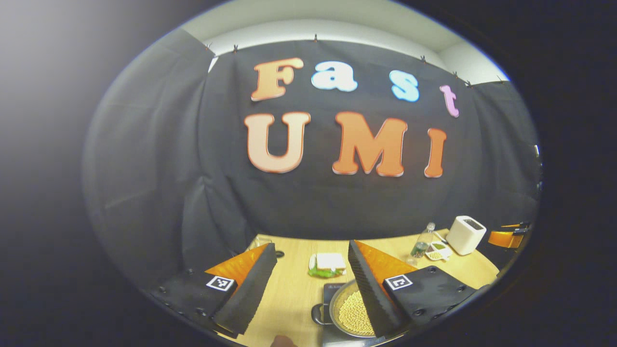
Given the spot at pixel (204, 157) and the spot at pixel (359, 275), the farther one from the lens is the spot at pixel (204, 157).
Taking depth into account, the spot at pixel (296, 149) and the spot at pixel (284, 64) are 586 millimeters apart.
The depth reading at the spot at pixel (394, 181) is 678 millimeters.
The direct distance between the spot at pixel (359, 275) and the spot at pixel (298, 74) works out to 899 millimeters.
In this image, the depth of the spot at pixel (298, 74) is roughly 652 millimeters.
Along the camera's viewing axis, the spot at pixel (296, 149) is 695 millimeters out.
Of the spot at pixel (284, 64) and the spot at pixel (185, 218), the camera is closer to the spot at pixel (185, 218).
